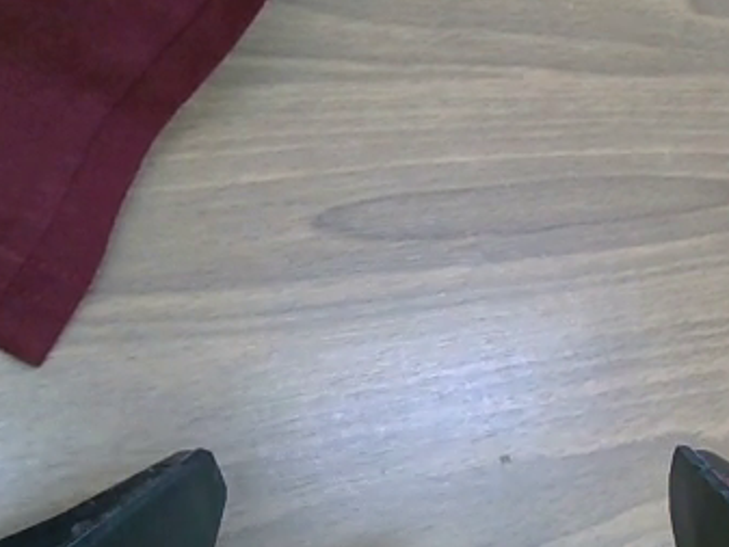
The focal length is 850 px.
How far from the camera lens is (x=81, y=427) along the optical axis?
0.597 feet

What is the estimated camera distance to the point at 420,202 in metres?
0.225

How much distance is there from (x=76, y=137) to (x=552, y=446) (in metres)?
0.133

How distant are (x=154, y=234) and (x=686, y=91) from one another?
0.568ft

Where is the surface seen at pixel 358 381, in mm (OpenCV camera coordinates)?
(-1, 26, 205)

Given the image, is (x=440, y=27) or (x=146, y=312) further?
(x=440, y=27)

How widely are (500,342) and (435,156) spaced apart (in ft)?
0.172

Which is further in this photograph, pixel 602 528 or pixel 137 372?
pixel 602 528

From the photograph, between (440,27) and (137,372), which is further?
(440,27)

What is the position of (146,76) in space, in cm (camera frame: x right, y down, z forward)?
(-4.4, -4.0, 18.8)

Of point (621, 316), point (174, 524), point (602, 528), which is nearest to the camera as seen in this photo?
point (174, 524)

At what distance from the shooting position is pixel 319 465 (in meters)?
0.196

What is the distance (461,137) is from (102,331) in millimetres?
106

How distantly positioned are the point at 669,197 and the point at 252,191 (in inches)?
5.03

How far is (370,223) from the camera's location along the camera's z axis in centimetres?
21.8

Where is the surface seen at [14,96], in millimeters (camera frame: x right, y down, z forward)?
(-65, -32, 173)

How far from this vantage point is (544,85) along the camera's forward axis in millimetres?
250

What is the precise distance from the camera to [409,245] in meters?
0.220

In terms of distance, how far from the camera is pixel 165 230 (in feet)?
0.657

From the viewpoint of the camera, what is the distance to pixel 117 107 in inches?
7.37

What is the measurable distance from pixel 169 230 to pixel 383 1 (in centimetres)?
8.9

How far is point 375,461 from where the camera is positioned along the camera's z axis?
20.0cm

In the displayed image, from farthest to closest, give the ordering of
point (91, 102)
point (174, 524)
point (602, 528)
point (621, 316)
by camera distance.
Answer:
1. point (621, 316)
2. point (602, 528)
3. point (91, 102)
4. point (174, 524)
